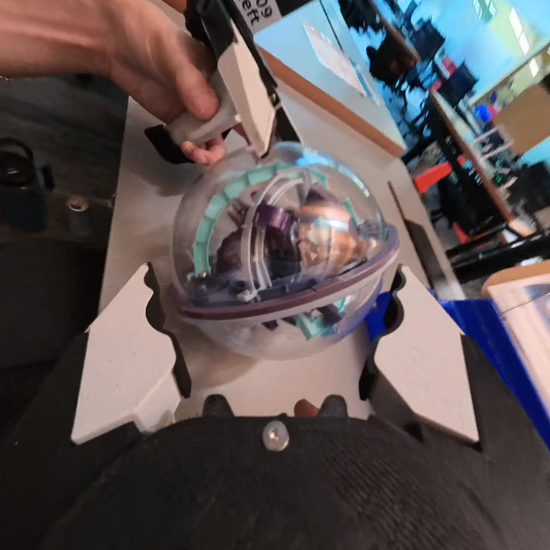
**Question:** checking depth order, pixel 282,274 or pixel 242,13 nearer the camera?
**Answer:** pixel 282,274

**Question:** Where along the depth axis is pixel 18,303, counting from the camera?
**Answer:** 7.7 inches

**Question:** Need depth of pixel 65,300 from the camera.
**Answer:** 8.6 inches

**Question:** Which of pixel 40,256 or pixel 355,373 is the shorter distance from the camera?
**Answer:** pixel 40,256

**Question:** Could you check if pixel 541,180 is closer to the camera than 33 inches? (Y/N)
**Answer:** N

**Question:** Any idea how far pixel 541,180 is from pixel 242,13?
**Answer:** 115.6 inches

